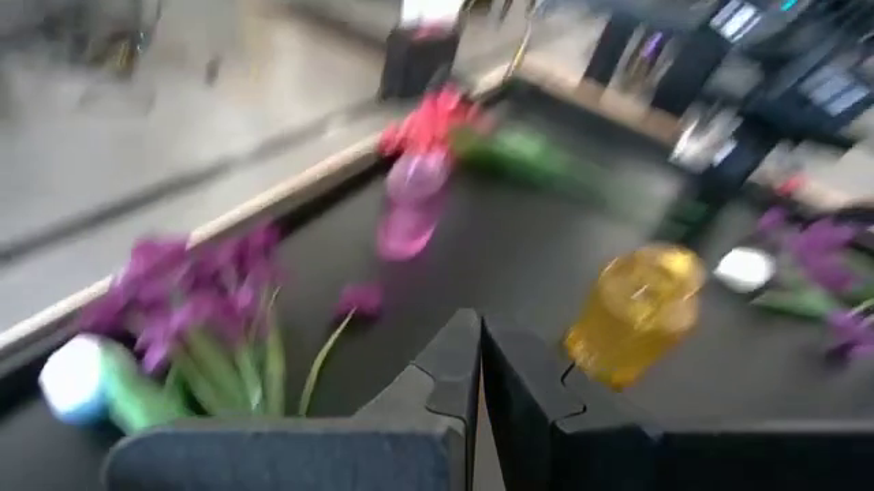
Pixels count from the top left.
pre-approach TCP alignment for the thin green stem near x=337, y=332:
Left 8.4cm and down 10.7cm
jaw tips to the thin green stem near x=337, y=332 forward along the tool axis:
17.9cm
